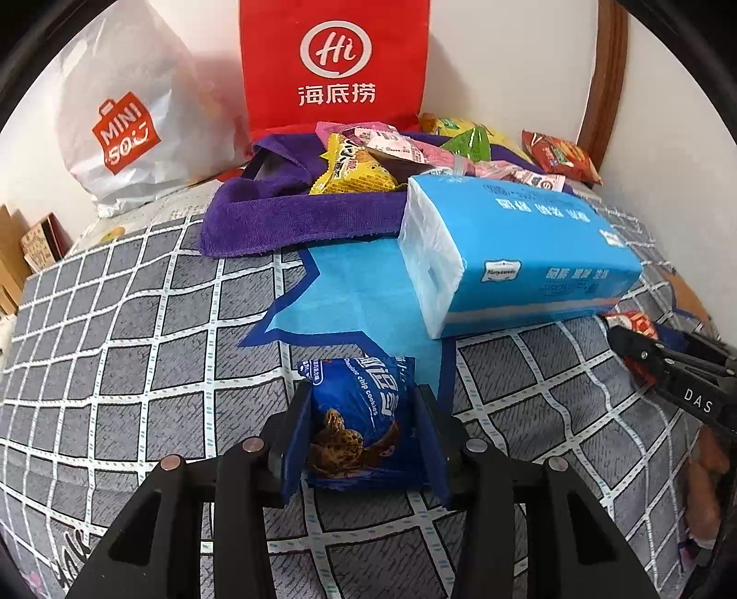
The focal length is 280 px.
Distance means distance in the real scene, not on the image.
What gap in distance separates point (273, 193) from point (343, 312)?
13.8cm

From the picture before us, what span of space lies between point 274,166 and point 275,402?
270mm

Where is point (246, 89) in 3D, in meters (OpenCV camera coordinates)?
(-0.141, -0.281, 0.237)

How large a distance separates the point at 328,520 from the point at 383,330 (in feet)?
0.317

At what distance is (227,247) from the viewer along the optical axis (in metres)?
0.175

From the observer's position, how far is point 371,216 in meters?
0.177

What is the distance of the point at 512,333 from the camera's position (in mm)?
150

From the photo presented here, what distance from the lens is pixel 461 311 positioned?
12.7 centimetres

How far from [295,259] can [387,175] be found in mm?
85

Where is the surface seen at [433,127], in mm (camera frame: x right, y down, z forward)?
(105, -286, 340)

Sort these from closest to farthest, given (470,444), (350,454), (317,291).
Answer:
(470,444) < (350,454) < (317,291)

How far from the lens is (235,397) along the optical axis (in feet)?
0.394

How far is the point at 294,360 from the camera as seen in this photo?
135 mm

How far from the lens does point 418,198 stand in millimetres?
147

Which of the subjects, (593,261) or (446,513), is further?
(593,261)

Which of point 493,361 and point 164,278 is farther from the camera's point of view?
point 164,278

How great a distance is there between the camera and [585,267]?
11.2 centimetres

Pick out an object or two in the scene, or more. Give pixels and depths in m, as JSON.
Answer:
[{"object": "blue cookie packet", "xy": [357, 422], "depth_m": 0.098}, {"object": "grey checked bed cover", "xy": [137, 350], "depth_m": 0.132}, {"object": "purple towel", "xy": [295, 215], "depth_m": 0.169}]
